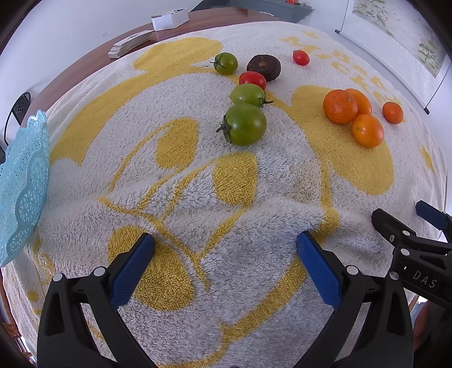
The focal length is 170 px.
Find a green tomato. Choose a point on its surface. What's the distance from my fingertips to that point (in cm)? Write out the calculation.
Where the fingertips would meet: at (223, 230), depth ≈ 13.1 cm
Green tomato: at (243, 125), depth ≈ 11.6 cm
Forward = object depth − fingertip depth = 11.6 − 13.1 = -1.5 cm
Right of the fingertips ≈ 1.4 cm
Down from the fingertips ≈ -7.6 cm
Total distance = √(forward² + right² + down²) = √((-1.5)² + 1.4² + (-7.6)²) = 7.9 cm
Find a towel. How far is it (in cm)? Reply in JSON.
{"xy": [225, 293], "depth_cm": 9.4}
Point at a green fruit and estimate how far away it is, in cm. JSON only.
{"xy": [225, 64], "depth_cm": 16.7}
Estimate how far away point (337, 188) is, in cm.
12.2
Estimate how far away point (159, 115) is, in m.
0.16
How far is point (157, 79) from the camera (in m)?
0.19
